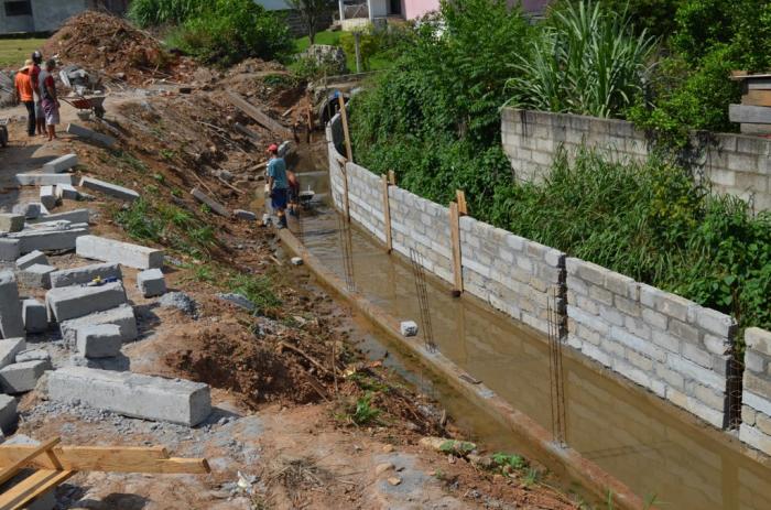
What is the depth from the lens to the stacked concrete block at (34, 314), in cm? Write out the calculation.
Opposite edges: (35, 299), (35, 333)
Real span parallel to the image plane ≈ 34.8 cm
Span in pixels = 333 − 299 = 34 px
Focal length ≈ 850 px
Depth = focal length × real span / span in pixels = 850 × 34.8 / 34 = 870.0 cm
